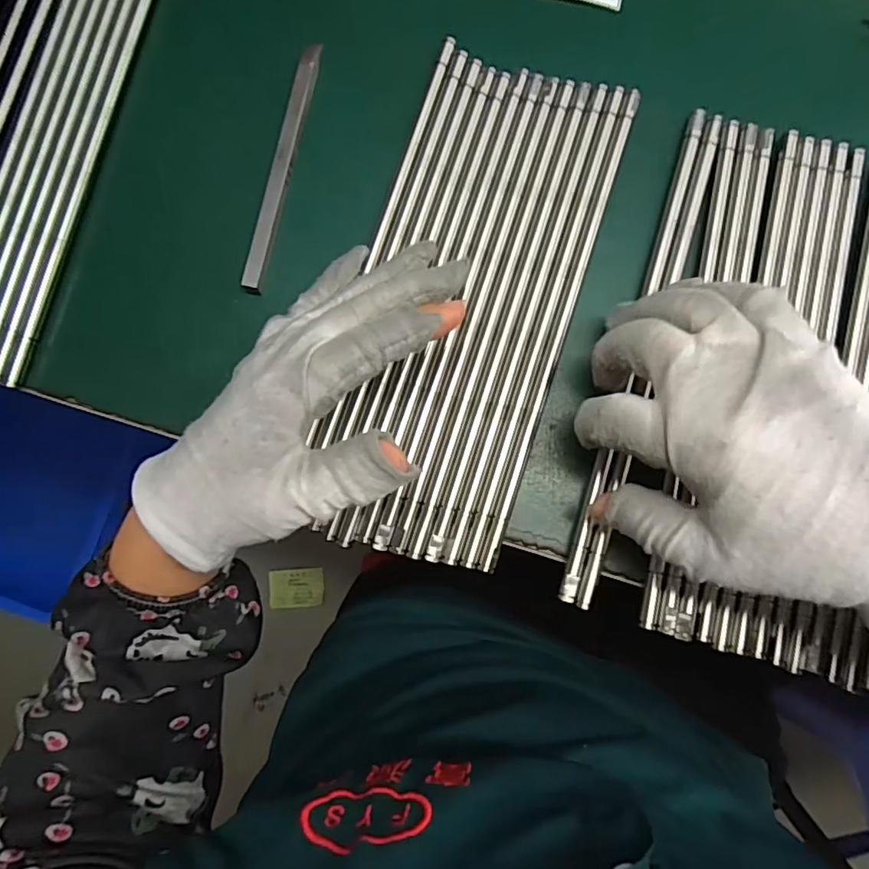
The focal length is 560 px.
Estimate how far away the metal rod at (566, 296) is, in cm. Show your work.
Edge pixels: (618, 88), (474, 566)
Physical size: about 23.4 cm
Size in pixels = sqrt((618 - 474)^2 + (566 - 88)^2) = 499 px
Distance from the camera = focal length * physical size / size in pixels = 560 * 23.4 / 499 = 26.3 cm
